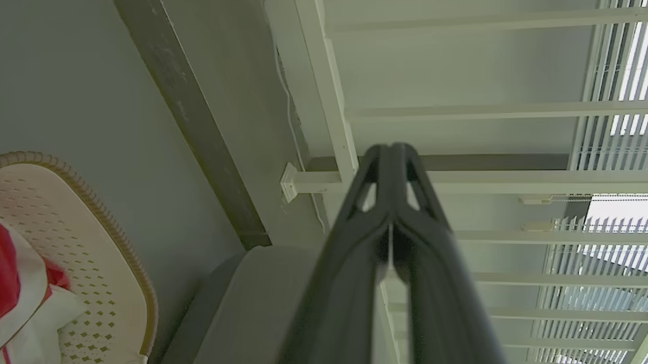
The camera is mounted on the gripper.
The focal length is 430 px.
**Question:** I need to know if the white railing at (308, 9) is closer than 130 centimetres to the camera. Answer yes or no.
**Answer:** Yes.

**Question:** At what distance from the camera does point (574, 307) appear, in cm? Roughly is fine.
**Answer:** 132 centimetres.

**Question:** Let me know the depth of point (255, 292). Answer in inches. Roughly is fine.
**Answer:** 28 inches.

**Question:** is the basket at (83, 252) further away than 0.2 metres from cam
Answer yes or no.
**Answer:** Yes.

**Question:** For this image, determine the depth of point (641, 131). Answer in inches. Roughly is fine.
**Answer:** 35 inches.

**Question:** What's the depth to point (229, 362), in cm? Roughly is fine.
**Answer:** 63 centimetres.

